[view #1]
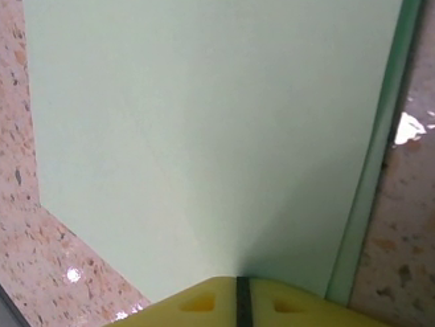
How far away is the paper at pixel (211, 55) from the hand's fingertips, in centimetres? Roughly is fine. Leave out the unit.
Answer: 4
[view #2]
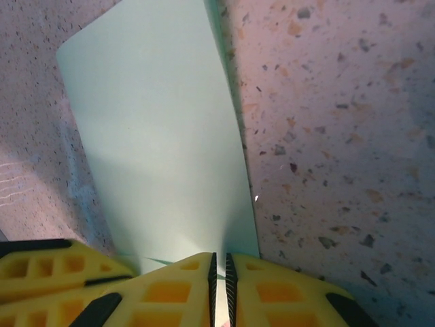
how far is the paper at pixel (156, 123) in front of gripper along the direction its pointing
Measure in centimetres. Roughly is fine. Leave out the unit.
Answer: 3
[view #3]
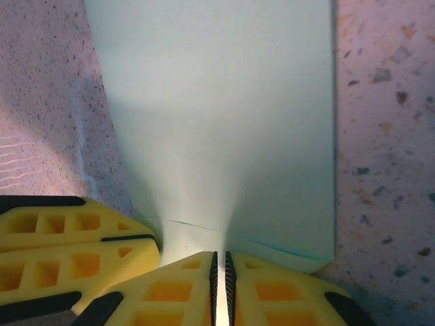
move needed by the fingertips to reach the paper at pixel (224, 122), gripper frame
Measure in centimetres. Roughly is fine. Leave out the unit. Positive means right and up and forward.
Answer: [+0, +5, +1]
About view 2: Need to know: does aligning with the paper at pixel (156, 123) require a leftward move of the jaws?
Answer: Yes.
